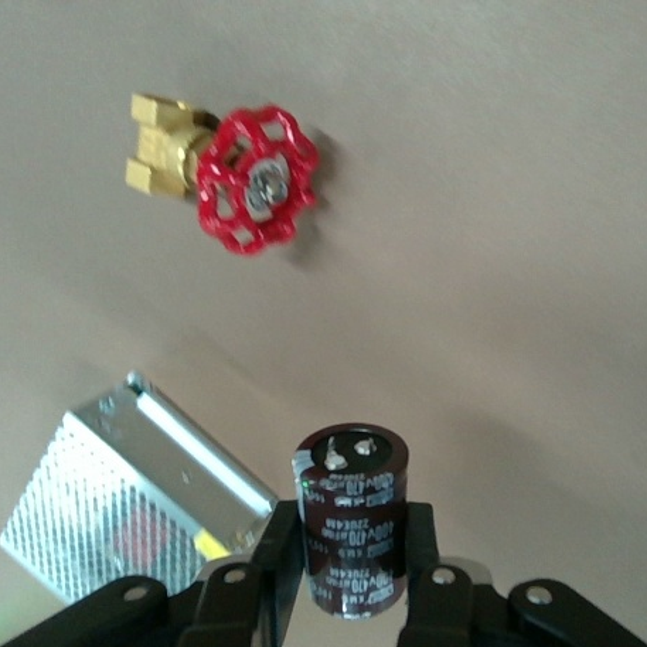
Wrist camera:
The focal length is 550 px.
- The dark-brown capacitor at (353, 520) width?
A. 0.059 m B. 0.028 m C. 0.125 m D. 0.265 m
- B
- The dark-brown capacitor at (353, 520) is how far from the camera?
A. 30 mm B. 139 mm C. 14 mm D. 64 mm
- B
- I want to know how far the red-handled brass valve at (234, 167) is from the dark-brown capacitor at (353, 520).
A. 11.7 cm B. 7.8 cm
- A
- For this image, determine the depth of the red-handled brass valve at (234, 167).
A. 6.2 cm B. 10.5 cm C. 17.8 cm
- C
